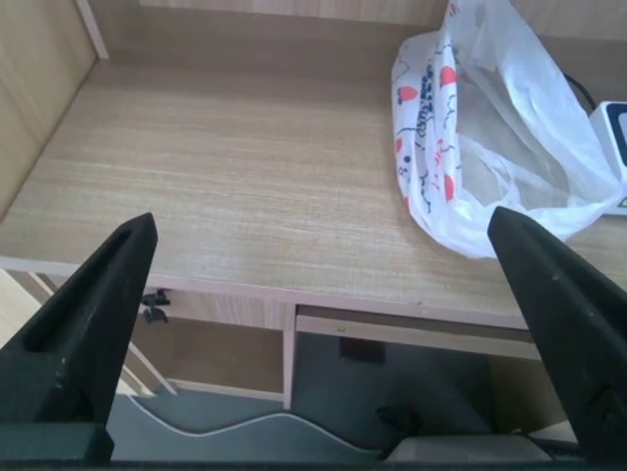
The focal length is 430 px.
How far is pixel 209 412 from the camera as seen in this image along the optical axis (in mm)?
979

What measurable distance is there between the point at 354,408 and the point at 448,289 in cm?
68.1

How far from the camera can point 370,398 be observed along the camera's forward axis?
3.354 ft

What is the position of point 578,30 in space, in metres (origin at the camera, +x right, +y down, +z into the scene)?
(0.396, -0.308, 0.673)

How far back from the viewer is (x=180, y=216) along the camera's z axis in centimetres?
43.7

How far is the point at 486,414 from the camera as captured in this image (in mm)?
1024

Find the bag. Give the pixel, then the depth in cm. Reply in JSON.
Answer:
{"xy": [477, 144], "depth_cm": 51.2}

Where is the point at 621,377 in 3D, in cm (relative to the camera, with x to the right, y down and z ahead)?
(5.5, 2.5, 8.0)

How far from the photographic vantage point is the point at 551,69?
48.2 centimetres

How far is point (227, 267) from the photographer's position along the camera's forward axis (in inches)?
16.18

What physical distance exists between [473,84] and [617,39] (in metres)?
0.30

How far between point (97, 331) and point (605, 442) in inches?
4.04

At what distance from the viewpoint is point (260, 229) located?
439 mm

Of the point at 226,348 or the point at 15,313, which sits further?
the point at 226,348

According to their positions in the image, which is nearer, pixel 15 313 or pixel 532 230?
pixel 532 230

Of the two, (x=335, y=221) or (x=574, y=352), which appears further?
(x=335, y=221)

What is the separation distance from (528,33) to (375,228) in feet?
0.93

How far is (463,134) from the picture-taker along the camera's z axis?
525mm
